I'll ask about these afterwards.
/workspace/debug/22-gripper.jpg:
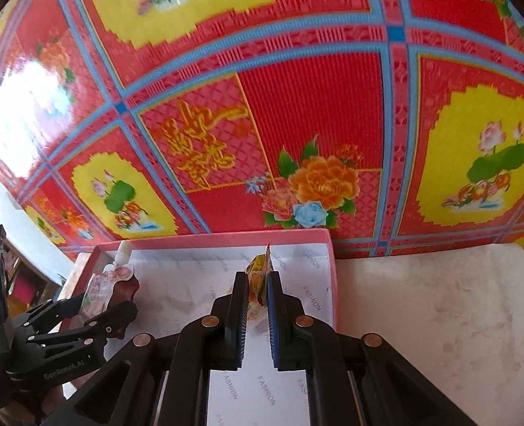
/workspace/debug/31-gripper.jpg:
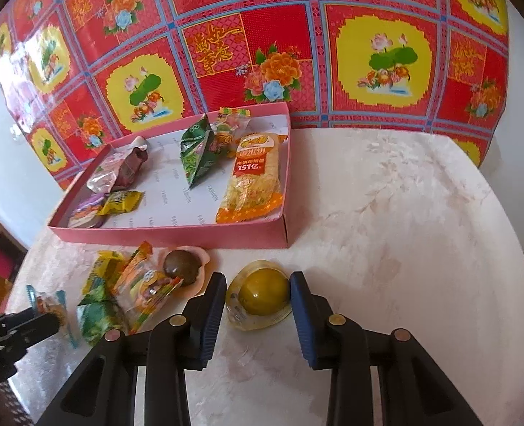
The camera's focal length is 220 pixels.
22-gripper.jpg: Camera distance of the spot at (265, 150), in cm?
11.5 centimetres
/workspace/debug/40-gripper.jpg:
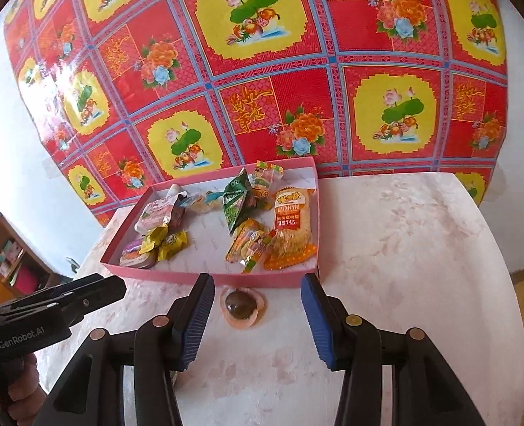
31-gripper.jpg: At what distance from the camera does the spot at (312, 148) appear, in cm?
21.3 centimetres
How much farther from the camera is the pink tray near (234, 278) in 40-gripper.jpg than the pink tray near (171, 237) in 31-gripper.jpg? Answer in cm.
4.1 centimetres
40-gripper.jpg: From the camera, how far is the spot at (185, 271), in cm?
23.1 centimetres
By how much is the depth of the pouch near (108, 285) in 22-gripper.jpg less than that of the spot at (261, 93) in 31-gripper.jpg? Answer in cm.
6.6 centimetres
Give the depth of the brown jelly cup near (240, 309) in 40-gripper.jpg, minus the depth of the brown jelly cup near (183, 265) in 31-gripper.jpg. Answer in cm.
4.1 centimetres
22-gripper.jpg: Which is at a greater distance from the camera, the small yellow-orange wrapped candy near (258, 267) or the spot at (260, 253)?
The spot at (260, 253)
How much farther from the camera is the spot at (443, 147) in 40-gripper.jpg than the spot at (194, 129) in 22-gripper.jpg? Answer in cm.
11.0 centimetres
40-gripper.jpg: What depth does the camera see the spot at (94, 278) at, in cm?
14.7 centimetres
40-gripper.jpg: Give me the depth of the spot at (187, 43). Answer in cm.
19.1 centimetres
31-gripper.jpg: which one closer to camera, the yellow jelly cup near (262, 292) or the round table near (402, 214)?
The yellow jelly cup
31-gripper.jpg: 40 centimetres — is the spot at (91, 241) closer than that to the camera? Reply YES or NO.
YES
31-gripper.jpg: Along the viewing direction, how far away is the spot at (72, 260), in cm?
17.0 centimetres
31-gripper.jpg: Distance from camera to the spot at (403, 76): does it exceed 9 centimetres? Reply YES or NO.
YES
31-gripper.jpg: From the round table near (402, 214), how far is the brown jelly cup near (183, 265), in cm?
15.8 centimetres
